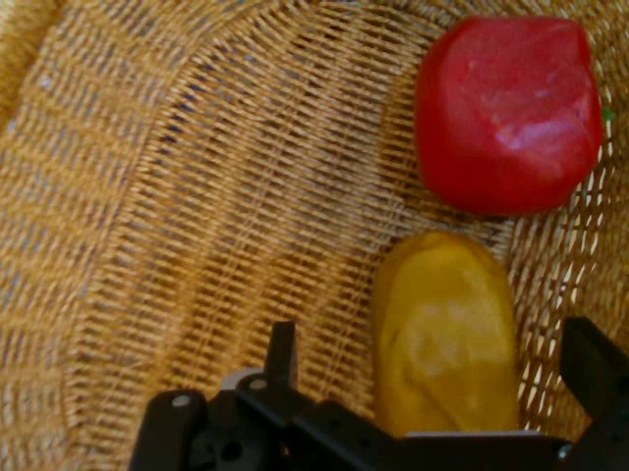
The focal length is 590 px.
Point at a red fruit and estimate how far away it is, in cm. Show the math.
Pixel: (507, 113)
Opposite edges: (416, 116), (600, 116)
Apparent size = 600 - 416 = 184 px
Actual size ≈ 6.4 cm
Distance from the camera = focal length * actual size / apparent size = 590 * 6.4 / 184 = 20.5 cm
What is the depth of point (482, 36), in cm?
21.8
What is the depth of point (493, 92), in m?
0.211
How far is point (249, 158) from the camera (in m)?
0.284
